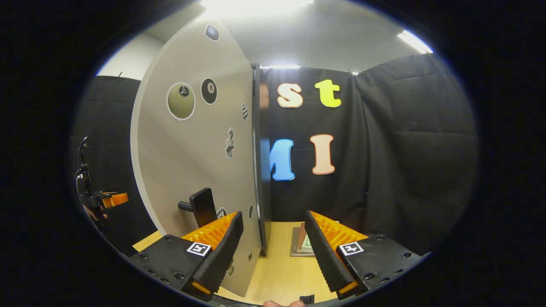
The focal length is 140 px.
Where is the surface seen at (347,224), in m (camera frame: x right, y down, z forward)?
(0.552, 0.576, 0.796)

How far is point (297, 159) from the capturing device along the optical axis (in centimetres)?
88.8

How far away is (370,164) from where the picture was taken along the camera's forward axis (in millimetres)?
709

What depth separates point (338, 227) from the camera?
0.309ft

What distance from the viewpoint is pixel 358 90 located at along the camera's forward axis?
80.5cm

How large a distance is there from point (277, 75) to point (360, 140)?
2.696 feet

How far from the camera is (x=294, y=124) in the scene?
884 millimetres

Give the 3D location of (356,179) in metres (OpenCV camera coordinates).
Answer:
(0.577, 0.182, 0.818)

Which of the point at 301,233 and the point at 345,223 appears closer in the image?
the point at 301,233

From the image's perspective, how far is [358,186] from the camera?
2.625 ft

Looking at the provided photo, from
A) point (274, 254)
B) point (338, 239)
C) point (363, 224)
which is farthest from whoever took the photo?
point (363, 224)

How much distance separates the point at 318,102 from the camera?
2.902 ft

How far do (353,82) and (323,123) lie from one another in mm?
559

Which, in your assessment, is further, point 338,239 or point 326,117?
point 326,117

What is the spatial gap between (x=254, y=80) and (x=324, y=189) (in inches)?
33.46

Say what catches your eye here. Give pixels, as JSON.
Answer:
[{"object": "black handle", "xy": [200, 207]}]

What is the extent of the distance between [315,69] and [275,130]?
2.365 ft

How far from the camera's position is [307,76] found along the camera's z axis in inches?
34.81
